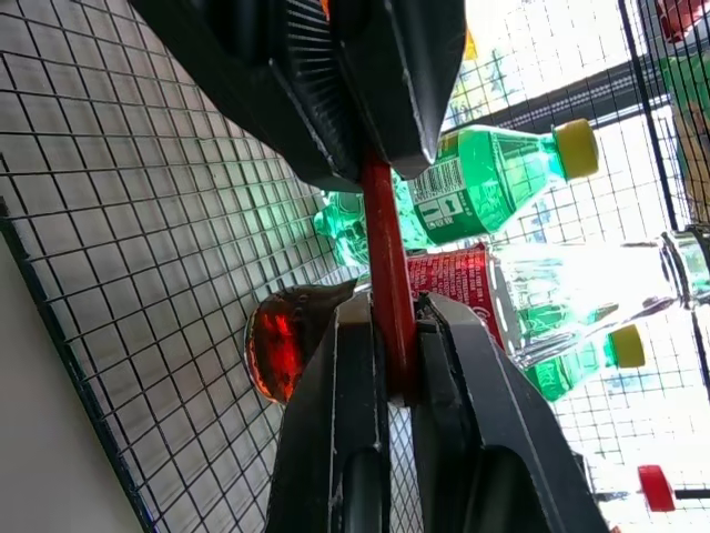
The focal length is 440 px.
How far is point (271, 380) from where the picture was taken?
7.42 inches

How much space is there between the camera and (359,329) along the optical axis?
0.08 m

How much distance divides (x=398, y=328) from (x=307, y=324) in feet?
0.38

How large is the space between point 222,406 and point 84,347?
0.207 feet

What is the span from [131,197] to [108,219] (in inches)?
0.58

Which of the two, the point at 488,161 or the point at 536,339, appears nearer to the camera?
the point at 536,339

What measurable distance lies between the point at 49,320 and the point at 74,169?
2.02 inches

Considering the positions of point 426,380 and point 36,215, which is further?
point 36,215

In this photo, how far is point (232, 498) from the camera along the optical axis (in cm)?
16.8

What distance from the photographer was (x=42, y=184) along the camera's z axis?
132 millimetres

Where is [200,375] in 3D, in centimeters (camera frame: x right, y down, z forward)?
(-5.8, 4.2, 17.0)

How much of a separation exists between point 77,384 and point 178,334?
0.04 meters

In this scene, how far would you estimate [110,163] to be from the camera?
15.6 cm

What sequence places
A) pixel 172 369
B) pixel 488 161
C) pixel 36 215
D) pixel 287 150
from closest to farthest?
pixel 287 150
pixel 36 215
pixel 172 369
pixel 488 161

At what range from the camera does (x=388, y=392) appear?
75 mm

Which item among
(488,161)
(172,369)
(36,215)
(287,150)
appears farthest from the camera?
(488,161)

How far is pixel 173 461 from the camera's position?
148 mm

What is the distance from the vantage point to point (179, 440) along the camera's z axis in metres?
0.15

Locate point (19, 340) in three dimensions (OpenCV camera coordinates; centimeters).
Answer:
(-8.9, 1.9, 11.7)

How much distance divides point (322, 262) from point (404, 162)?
0.695 feet

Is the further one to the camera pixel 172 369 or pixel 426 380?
pixel 172 369

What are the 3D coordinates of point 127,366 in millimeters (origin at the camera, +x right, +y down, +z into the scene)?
(-73, 32, 142)

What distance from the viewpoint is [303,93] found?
0.197 ft
